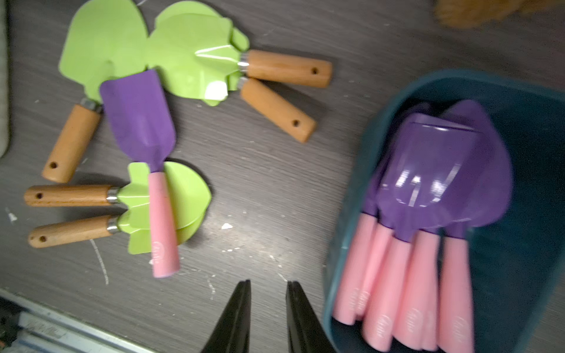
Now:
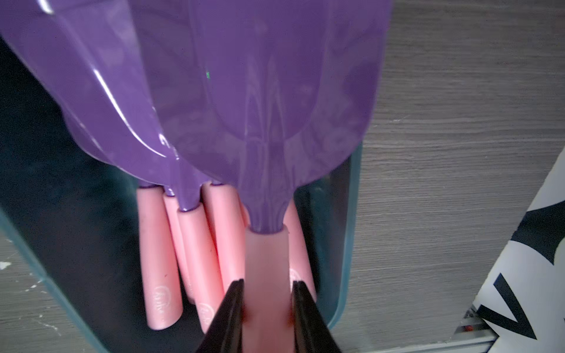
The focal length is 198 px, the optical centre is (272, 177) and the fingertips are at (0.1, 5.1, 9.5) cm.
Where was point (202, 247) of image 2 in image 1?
[400, 273]
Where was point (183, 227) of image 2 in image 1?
[392, 251]
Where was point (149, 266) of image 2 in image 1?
[353, 270]
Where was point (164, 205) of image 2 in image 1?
[373, 231]
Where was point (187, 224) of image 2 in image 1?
[397, 250]
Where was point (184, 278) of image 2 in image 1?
[360, 291]
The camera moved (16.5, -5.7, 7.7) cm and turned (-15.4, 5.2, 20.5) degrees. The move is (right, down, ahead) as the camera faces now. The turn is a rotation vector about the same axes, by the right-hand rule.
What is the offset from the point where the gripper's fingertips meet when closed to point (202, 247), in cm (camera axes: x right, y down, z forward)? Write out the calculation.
In image 1: (400, 273)
Lens distortion: small
With the camera's turn undone = (400, 273) rotated by (15.4, -5.2, -20.5) degrees = (383, 170)
Parallax in x = 383 - 202 = 181 px
Pixels from centre = 383 - 272 = 111 px
Depth = (focal length · move right - pixels from centre · move ahead) / parallax = (198 · 16.5 - 111 · 7.7) / 181 = (3267 - 854.7) / 181 = 2412.3 / 181 = 13.3 cm
Right of the camera ≈ -4.7 cm
Down from the camera ≈ 4.4 cm
From the fingertips = (right, down, depth) - fingertips = (-4.7, 4.4, 13.3) - (0.1, 5.1, 9.5) = (-4.8, -0.7, 3.8) cm
Between the fingers? no
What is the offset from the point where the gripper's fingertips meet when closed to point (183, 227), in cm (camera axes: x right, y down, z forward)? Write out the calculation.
In image 1: (392, 251)
Lens distortion: small
With the camera's turn undone = (392, 251) rotated by (15.4, -5.2, -20.5) degrees = (373, 155)
Parallax in x = 373 - 183 = 190 px
Pixels from centre = 373 - 272 = 101 px
Depth = (focal length · move right - pixels from centre · move ahead) / parallax = (198 · 16.5 - 101 · 7.7) / 190 = (3267 - 777.7) / 190 = 2489.3 / 190 = 13.1 cm
Right of the camera ≈ -5.9 cm
Down from the camera ≈ 3.0 cm
From the fingertips = (right, down, depth) - fingertips = (-5.9, 3.0, 13.1) - (0.1, 5.1, 9.5) = (-6.0, -2.1, 3.6) cm
Between the fingers? no
